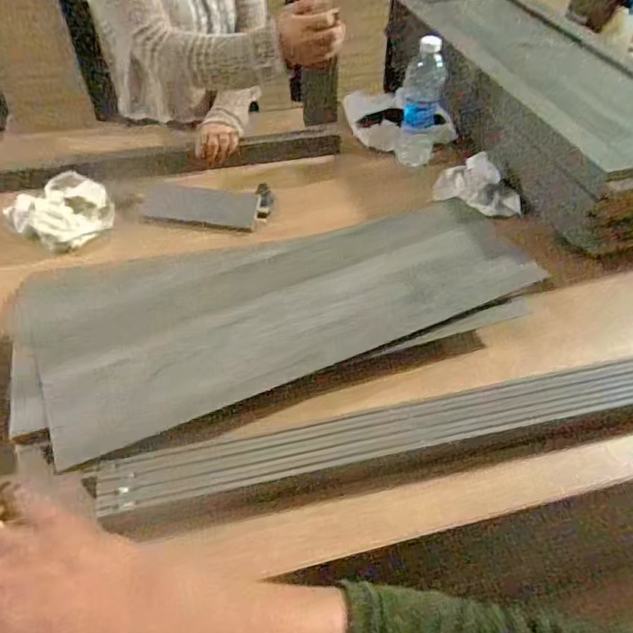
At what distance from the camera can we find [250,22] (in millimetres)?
1070

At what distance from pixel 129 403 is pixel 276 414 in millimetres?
167

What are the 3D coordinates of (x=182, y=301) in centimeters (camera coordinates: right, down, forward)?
(-18.6, -2.0, 72.0)

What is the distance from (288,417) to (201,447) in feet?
0.342

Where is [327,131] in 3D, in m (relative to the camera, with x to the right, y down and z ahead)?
(0.022, -0.369, 1.036)

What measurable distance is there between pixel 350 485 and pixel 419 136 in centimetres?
67.8

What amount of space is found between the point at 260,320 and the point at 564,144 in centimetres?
54.8

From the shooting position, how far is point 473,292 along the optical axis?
0.684 m

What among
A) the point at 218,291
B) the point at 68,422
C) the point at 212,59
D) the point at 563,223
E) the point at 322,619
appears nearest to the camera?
the point at 322,619

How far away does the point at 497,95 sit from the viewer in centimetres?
89.2

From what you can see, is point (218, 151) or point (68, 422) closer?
point (68, 422)

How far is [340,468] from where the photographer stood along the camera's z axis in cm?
61.7

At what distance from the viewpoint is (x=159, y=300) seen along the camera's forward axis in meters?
0.718

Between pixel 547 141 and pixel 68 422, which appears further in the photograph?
pixel 547 141

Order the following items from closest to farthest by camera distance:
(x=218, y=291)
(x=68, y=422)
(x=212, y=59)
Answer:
(x=68, y=422) → (x=218, y=291) → (x=212, y=59)

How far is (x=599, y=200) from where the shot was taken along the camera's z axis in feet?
2.519

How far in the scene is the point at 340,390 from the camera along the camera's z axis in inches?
24.50

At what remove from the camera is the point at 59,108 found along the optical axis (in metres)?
2.260

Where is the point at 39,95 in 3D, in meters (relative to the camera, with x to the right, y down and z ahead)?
(-1.183, -0.944, 2.221)

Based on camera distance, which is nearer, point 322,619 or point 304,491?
point 322,619

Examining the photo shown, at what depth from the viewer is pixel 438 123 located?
0.969m

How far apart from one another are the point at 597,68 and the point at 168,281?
87.0 cm

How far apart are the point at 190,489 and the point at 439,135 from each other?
76.5 centimetres
